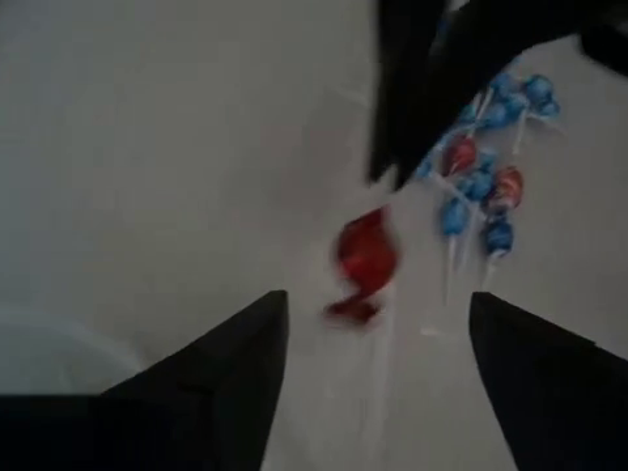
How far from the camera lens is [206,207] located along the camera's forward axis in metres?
0.295

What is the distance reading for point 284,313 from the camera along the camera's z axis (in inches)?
3.87

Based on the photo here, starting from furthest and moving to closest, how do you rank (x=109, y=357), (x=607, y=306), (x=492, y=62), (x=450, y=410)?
(x=607, y=306) → (x=450, y=410) → (x=109, y=357) → (x=492, y=62)

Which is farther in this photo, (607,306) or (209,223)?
(607,306)

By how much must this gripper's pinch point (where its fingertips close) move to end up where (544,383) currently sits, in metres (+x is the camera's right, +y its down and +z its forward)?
(0.022, 0.006, -0.037)

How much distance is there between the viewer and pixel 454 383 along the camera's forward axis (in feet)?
0.979

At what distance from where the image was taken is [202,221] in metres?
0.292

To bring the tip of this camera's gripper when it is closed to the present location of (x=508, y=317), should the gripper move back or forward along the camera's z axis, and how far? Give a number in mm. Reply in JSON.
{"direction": "back", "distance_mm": 23}

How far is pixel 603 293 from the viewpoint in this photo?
327 mm

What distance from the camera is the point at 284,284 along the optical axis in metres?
0.294

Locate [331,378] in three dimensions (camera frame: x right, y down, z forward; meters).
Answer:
(0.012, 0.098, 0.288)

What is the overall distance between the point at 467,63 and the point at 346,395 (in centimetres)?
23.0

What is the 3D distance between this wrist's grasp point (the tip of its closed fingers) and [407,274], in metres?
0.205

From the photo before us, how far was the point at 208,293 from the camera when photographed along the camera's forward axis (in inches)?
11.25

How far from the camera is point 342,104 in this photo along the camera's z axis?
320 mm

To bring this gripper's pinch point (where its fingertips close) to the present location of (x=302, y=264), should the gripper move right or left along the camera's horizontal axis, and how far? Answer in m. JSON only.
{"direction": "left", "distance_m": 0.026}

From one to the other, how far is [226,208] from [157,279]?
6.4 cm

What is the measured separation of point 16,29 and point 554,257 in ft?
1.378

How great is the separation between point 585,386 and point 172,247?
10.38 inches

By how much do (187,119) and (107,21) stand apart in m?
0.088

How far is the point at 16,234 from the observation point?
0.903 ft

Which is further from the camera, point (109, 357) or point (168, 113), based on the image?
point (168, 113)

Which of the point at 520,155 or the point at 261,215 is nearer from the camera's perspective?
the point at 261,215

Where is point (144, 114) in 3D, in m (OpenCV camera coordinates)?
(-0.115, -0.083, 0.299)

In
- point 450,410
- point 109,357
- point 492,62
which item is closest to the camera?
point 492,62

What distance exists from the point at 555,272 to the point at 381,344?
15.5 cm

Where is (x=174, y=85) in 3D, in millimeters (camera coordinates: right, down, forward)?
(-97, -105, 305)
